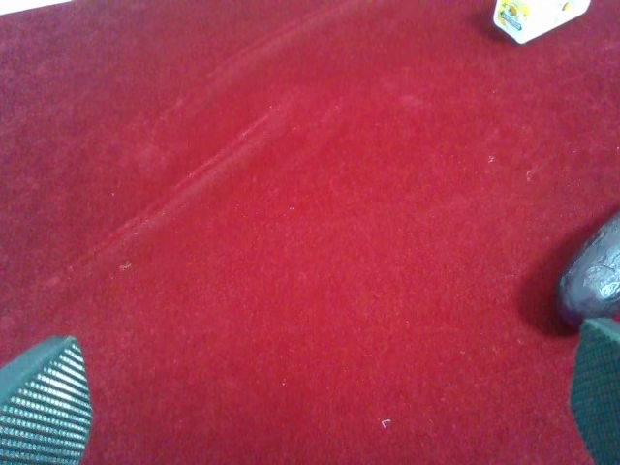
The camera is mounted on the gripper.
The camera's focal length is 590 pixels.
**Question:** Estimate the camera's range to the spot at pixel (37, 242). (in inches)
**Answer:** It's about 17.3 in away.

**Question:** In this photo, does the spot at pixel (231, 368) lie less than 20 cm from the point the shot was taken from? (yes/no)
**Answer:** No.

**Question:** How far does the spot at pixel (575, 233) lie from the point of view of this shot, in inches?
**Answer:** Estimated at 16.7 in.

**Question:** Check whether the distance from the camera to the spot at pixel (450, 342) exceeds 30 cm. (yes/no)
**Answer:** Yes.

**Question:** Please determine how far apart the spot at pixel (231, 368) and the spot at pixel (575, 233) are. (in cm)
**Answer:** Just about 25.8 cm.

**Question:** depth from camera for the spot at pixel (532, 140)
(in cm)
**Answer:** 47.2 cm, roughly.

